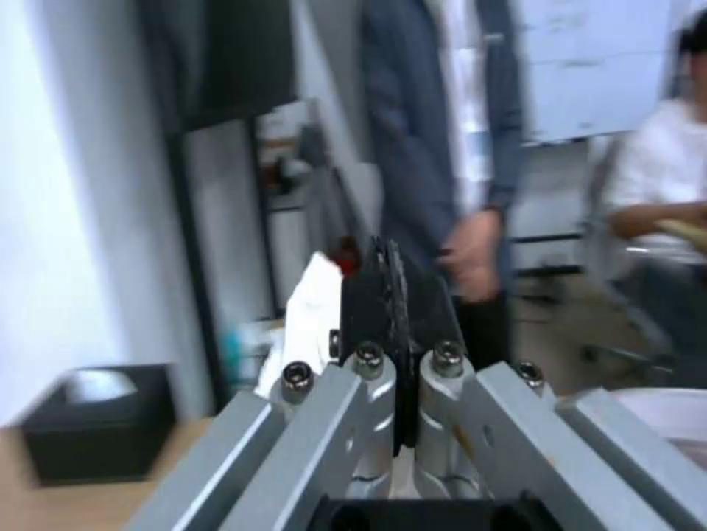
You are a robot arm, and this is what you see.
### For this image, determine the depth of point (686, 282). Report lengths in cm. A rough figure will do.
about 134 cm

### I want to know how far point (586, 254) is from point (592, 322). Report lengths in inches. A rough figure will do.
about 28 in

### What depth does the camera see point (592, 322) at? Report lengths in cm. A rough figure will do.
about 230 cm

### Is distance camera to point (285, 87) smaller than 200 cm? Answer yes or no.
yes

